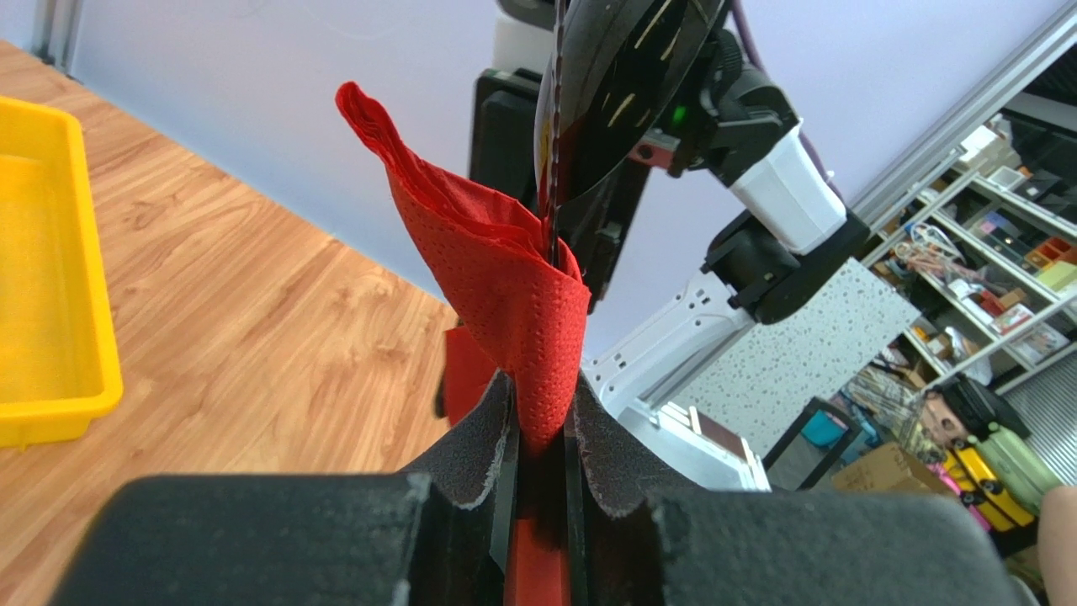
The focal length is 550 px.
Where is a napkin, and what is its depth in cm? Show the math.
Position in the image: (506, 279)
Edge pixels: (432, 271), (531, 214)
Size in the image = √((531 - 432)² + (271 - 214)²) = 114 px
Real size ≈ 2.5 cm
Distance = focal length · real size / size in the image = 550 · 2.5 / 114 = 12.1 cm
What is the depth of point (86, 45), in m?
0.73
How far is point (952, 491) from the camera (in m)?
3.15
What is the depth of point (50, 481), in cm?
39.0
